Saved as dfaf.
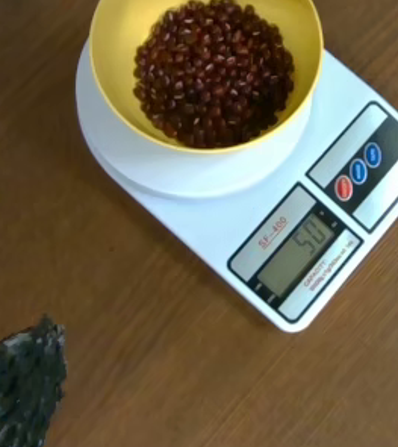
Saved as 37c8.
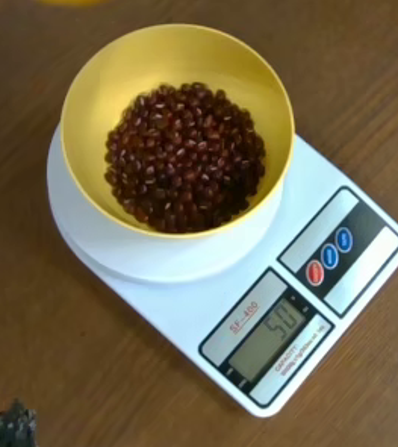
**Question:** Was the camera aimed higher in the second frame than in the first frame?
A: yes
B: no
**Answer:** A: yes

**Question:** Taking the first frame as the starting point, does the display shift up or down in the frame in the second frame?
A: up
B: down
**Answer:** B: down

